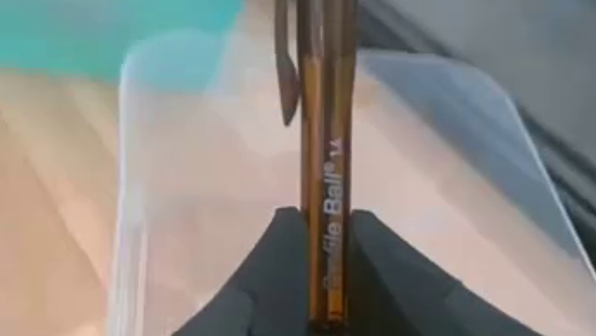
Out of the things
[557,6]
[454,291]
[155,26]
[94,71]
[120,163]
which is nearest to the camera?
[454,291]

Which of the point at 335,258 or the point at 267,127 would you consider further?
the point at 267,127

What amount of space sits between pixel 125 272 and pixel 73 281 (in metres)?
0.02

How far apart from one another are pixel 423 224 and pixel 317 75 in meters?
0.20

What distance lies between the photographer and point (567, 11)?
2257mm

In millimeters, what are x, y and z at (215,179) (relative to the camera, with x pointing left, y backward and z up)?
(39, -264, -5)

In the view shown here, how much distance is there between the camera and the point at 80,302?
21.1 centimetres

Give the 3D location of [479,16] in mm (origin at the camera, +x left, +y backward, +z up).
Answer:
(-654, -2068, 551)

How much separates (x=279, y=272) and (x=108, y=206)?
0.588ft

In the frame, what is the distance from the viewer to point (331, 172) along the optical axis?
9.0 centimetres

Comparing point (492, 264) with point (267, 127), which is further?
point (267, 127)

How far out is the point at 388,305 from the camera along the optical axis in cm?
7.5

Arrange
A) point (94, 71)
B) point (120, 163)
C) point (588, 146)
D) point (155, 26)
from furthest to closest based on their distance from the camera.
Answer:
1. point (588, 146)
2. point (155, 26)
3. point (94, 71)
4. point (120, 163)

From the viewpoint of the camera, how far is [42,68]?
28.2cm

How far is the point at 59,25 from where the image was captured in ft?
0.97

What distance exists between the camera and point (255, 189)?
0.27 m

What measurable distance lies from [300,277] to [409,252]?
0.067 ft

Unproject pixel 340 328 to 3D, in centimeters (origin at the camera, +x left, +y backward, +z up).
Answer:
(-0.7, -9.1, -2.5)

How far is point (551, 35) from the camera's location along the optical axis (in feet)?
6.92

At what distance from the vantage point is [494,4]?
2161 millimetres

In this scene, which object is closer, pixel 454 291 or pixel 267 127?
pixel 454 291

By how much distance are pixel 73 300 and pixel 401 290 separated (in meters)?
0.17

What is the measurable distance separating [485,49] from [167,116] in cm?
184.6
